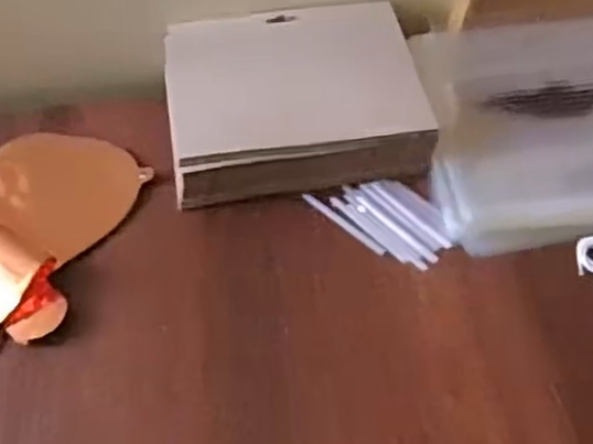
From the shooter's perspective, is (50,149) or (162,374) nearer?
(162,374)

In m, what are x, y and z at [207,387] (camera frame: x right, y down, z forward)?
(-0.056, 0.105, 0.495)

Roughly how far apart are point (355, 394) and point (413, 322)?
65 millimetres

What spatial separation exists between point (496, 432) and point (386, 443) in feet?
0.217

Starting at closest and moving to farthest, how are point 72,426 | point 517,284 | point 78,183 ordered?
1. point 72,426
2. point 517,284
3. point 78,183

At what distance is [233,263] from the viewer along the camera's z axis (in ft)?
1.816

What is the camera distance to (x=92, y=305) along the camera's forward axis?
532 mm

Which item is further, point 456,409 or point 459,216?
point 459,216

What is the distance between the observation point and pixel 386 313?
523mm

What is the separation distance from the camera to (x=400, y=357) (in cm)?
50.0

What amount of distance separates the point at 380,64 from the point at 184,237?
8.00 inches

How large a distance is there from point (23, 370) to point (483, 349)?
29.6 centimetres

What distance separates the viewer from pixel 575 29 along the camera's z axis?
2.052 ft

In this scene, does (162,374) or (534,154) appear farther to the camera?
(534,154)

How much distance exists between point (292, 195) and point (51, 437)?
0.783 ft

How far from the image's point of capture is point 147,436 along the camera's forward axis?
18.52 inches

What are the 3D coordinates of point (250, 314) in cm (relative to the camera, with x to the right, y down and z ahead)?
(-3.1, 6.3, 52.9)

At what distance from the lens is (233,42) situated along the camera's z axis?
2.107 ft

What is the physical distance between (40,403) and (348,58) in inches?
13.28

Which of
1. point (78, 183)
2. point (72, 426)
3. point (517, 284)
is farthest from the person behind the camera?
point (78, 183)

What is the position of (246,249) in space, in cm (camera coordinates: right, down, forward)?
(-3.6, 2.0, 56.0)

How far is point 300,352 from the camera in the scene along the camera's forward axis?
0.512 meters

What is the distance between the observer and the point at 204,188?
0.569m
